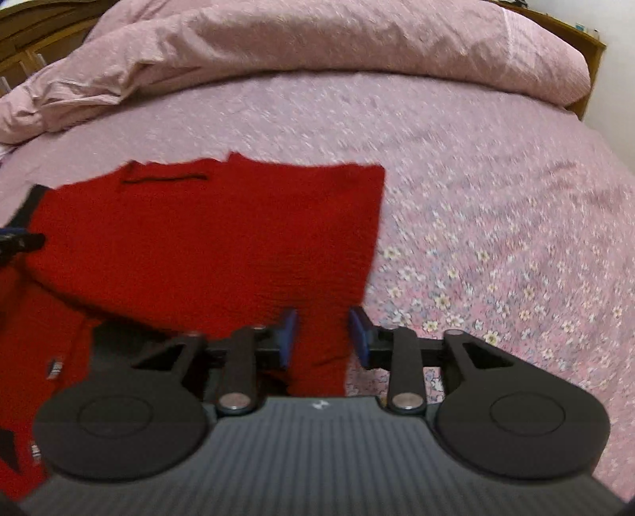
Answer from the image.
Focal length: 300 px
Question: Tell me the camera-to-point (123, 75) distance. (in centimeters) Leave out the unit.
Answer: 43.1

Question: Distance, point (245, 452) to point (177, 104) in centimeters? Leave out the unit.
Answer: 53.5

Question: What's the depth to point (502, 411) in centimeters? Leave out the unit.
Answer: 4.6

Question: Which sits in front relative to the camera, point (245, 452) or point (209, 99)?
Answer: point (245, 452)

